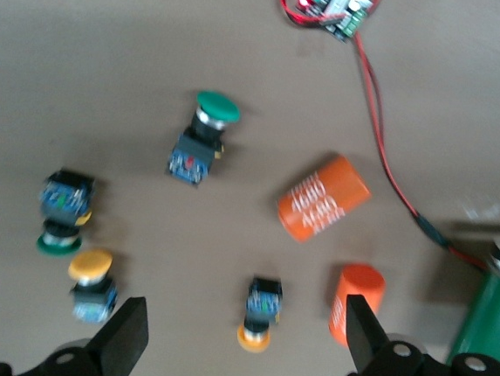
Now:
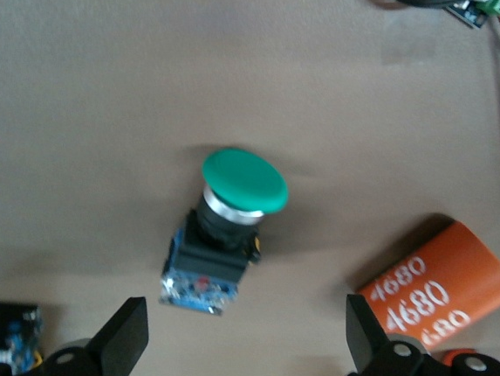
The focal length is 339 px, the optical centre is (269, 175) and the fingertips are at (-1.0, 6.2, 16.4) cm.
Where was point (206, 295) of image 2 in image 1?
[190, 171]
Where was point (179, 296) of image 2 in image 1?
[175, 170]
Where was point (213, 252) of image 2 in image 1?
[197, 142]
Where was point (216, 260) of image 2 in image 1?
[199, 147]
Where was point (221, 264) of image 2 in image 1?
[200, 151]
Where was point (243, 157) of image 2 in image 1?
[219, 95]
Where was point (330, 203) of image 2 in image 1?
[266, 135]
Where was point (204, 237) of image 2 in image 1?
[193, 134]
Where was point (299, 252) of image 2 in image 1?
[247, 166]
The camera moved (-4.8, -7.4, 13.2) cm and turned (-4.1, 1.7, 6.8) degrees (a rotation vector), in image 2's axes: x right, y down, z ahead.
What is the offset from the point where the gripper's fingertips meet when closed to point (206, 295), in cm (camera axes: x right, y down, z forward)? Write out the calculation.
Same point in image 1: (190, 171)
Lens distortion: small
With the camera's turn undone = (190, 171) rotated by (4.1, -1.7, -6.8) degrees = (178, 157)
Shift in y = 157 − 295 = -138 px
Pixels from centre = 157 − 175 = -18 px
Depth = (focal length × move down − pixels from centre × move ahead) ÷ shift = (339 × (-7.4) − (-18) × 13.2) ÷ (-138) = (-2508.6 − (-237.6)) ÷ (-138) = -2271 ÷ (-138) = 16.5 cm
Right of the camera = (x − centre x) × depth ÷ focal length = (206 − 269) × 16.5 ÷ 339 = -3.1 cm
Down from the camera = (y − centre y) × depth ÷ focal length = (295 − 175) × 16.5 ÷ 339 = 5.8 cm
Offset = (right, down, depth) − fingertips = (-3.1, 5.8, 16.5) − (-1.0, 6.2, 16.4) = (-2.1, -0.4, 0.1) cm
Between the fingers? maybe
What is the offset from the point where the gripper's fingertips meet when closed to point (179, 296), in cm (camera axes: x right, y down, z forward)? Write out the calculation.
Same point in image 1: (175, 170)
Lens distortion: small
With the camera's turn undone = (175, 170) rotated by (4.1, -1.7, -6.8) degrees = (162, 157)
Shift in y = 157 − 296 = -139 px
Pixels from centre = 157 − 175 = -18 px
Depth = (focal length × move down − pixels from centre × move ahead) ÷ shift = (339 × (-7.4) − (-18) × 13.2) ÷ (-139) = (-2508.6 − (-237.6)) ÷ (-139) = -2271 ÷ (-139) = 16.3 cm
Right of the camera = (x − centre x) × depth ÷ focal length = (179 − 269) × 16.3 ÷ 339 = -4.3 cm
Down from the camera = (y − centre y) × depth ÷ focal length = (296 − 175) × 16.3 ÷ 339 = 5.8 cm
Offset = (right, down, depth) − fingertips = (-4.3, 5.8, 16.3) − (-1.0, 6.2, 16.4) = (-3.3, -0.4, -0.1) cm
Between the fingers? maybe
